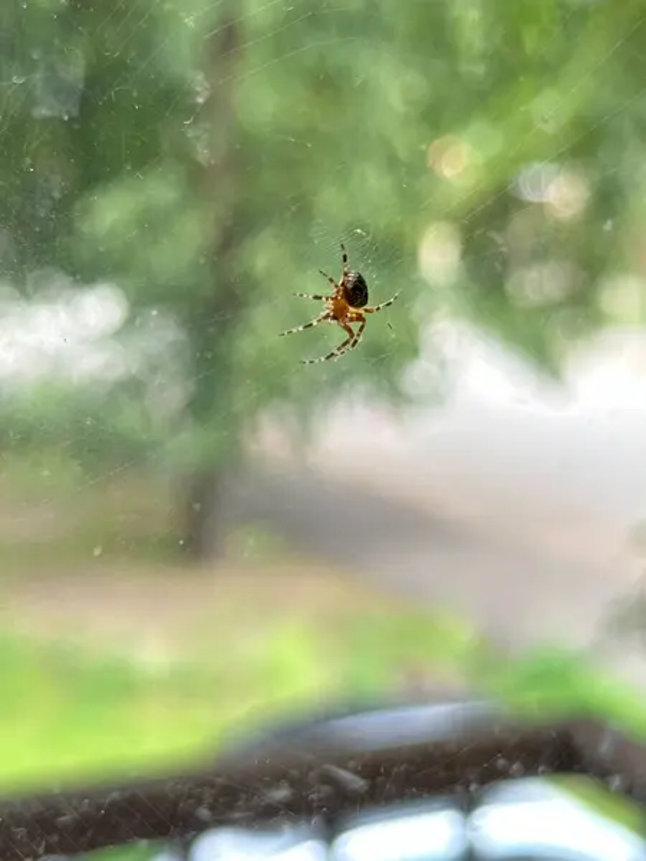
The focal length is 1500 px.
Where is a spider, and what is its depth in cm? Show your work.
Position in the image: (343, 309)
Endpoints: (320, 360), (358, 273)
Size in pixels = √((358 - 320)² + (360 - 273)²) = 95 px
Physical size ≈ 2.0 cm
Distance from the camera = focal length · physical size / size in pixels = 1500 · 2.0 / 95 = 31.6 cm
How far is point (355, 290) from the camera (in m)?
0.310
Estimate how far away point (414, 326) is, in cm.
34.8
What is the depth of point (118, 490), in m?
0.314
